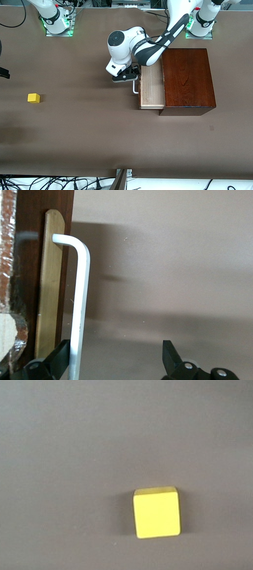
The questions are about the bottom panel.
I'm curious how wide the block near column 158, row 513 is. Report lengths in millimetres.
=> 55 millimeters.
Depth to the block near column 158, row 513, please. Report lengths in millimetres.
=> 425 millimeters.
